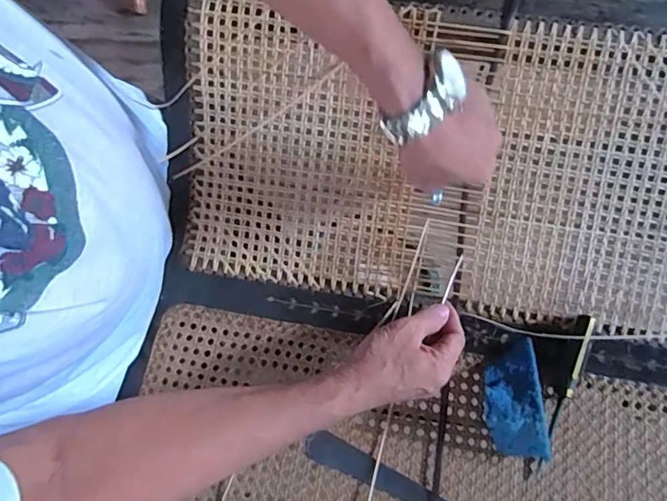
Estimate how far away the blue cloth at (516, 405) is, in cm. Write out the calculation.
Opposite edges: (515, 335), (538, 459)
True size ≈ 12.0 cm
Size in the image = √((538 − 515)² + (459 − 335)²) = 126 px
Focal length ≈ 480 px
Distance = focal length × true size / size in the image = 480 × 12.0 / 126 = 45.7 cm
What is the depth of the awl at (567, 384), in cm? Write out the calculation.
Opposite edges: (593, 317), (548, 431)
True size ≈ 12.3 cm
Size in the image = √((593 − 548)² + (431 − 317)²) = 123 px
Distance = focal length × true size / size in the image = 480 × 12.3 / 123 = 48.0 cm
